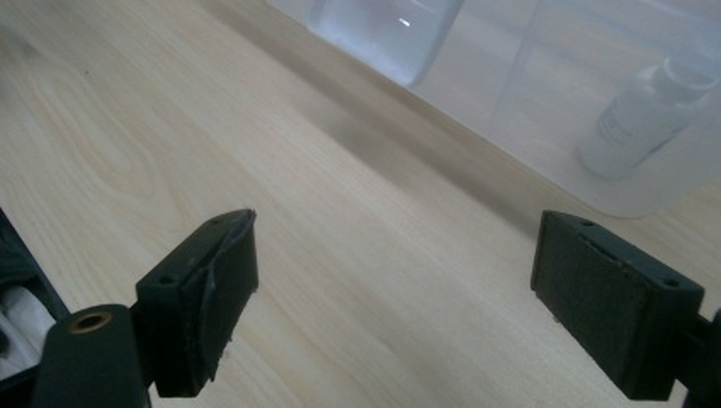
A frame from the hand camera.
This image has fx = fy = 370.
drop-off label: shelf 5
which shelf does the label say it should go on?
shelf 5
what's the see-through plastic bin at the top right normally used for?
it's used for holding and storing small items.
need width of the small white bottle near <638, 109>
0.029 m
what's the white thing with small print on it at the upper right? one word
bottle
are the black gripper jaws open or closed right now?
wide open
